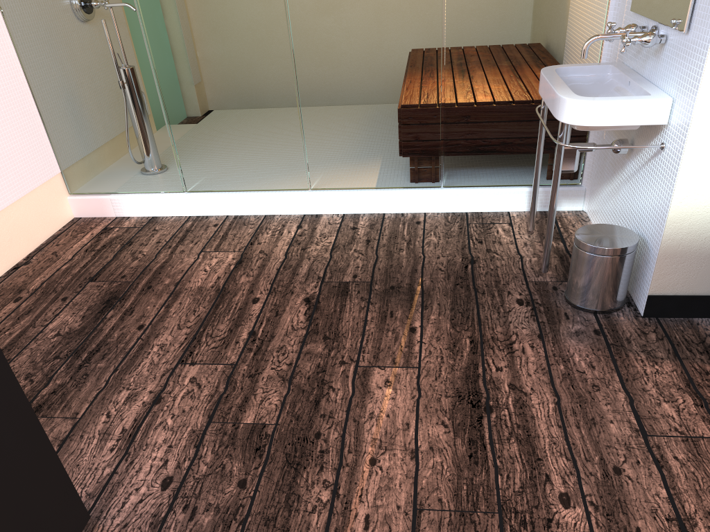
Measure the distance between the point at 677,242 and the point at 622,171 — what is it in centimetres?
53

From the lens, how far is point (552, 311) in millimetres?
2318

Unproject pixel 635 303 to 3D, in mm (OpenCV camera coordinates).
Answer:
(1062, 47, 2326)

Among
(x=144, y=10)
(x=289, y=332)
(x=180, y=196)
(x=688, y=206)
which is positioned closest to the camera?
(x=688, y=206)

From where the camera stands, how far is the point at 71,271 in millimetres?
2865

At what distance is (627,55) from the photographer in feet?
8.03

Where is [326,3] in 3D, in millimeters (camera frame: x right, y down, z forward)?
(-128, -1278, 2736)

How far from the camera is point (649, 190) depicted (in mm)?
2184

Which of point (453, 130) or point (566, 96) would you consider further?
point (453, 130)

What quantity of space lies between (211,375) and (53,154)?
190 cm

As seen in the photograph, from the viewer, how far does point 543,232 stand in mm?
2914

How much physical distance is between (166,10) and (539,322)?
85.0 inches

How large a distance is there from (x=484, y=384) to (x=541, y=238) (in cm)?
113

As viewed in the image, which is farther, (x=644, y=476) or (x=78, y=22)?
(x=78, y=22)

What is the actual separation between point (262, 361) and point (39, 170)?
72.4 inches

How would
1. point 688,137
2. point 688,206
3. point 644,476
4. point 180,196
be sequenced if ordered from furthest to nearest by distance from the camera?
point 180,196, point 688,206, point 688,137, point 644,476

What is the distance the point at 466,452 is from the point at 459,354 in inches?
18.0

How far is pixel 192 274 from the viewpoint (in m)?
2.76

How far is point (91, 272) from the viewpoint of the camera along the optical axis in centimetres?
284

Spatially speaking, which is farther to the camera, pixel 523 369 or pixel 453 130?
pixel 453 130

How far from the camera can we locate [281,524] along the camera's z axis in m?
1.57

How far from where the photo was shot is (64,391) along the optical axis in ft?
6.83

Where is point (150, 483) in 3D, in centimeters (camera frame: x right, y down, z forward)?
(-57, 54, 171)
